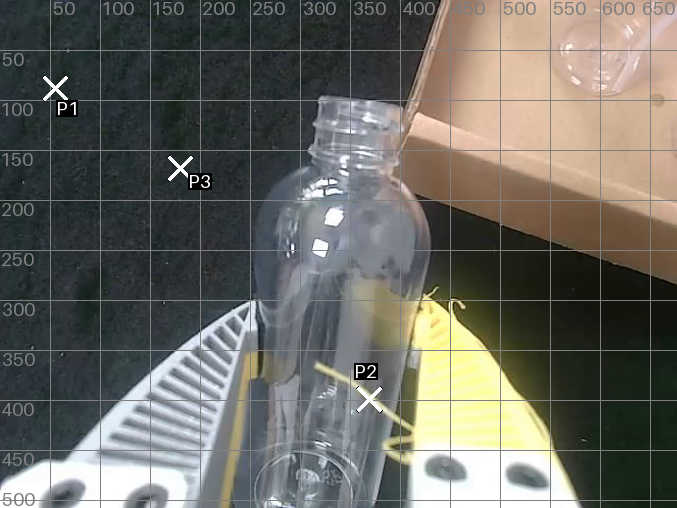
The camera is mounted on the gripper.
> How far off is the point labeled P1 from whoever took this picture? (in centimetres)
20 cm.
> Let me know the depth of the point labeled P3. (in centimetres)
19 cm.
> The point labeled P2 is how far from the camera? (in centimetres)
12 cm.
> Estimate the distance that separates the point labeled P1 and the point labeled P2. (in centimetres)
18 cm.
